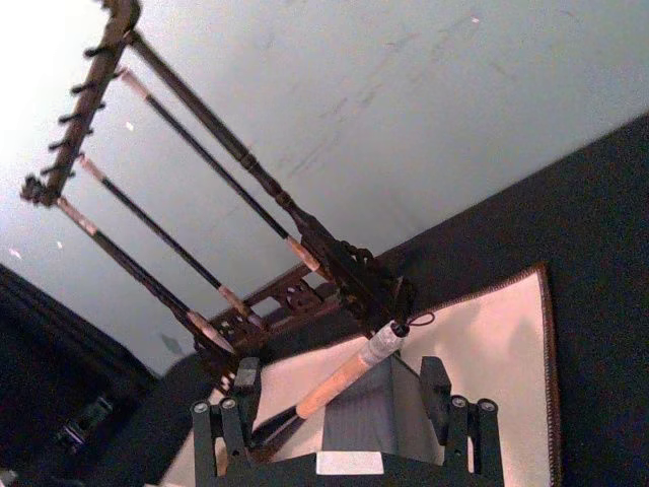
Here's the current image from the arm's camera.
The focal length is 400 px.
[request] Out of the point at <56, 406> and the point at <486, 389>, which is closer in?
[reply] The point at <486, 389>
[request] Please tell me the depth of the brush @ <341, 377> as seen from the camera. [millimetres]
[reply] Approx. 256 millimetres
[request] Is the point at <642, 393> at a shallower depth than the point at <485, 20>? (Y/N)
[reply] Y
